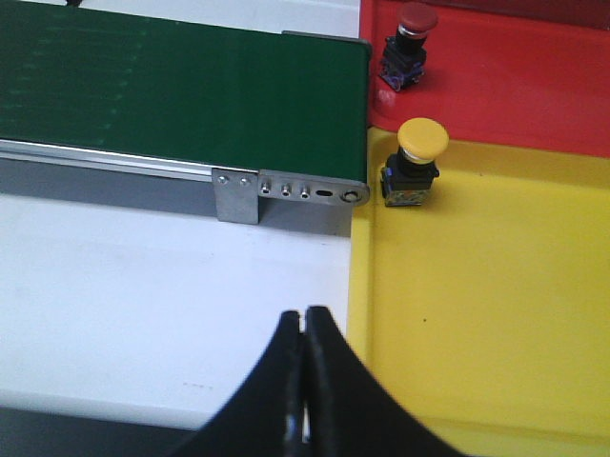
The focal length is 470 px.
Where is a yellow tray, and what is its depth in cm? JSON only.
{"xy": [477, 305], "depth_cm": 35.9}
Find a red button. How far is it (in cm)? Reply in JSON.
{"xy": [416, 18], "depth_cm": 42.4}
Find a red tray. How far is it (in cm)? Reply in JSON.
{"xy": [515, 85], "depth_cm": 49.5}
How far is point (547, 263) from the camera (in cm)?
38.4
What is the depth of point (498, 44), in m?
0.528
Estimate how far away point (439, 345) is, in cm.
34.1
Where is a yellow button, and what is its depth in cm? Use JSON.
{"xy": [422, 140], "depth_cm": 34.5}
